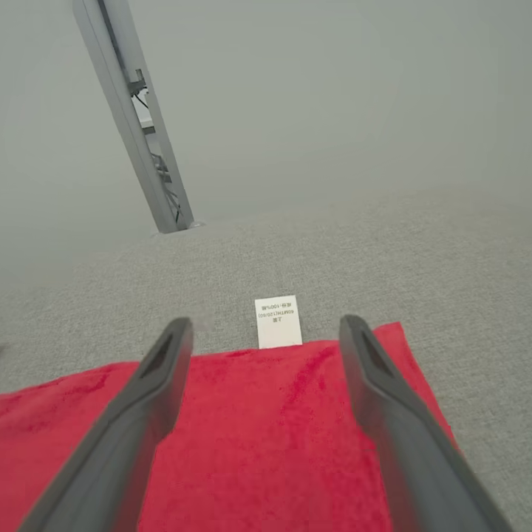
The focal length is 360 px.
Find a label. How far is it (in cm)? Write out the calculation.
Location: (278, 321)
Opposite edges: (275, 297), (280, 346)
Span in pixels = sqrt((280 - 275)**2 + (346 - 297)**2) = 49 px
Real span ~ 2.8 cm
Depth = focal length * real span / span in pixels = 360 * 2.8 / 49 = 20.6 cm
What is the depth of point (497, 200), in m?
0.347
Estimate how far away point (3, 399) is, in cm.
20.0
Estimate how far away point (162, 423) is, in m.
0.080
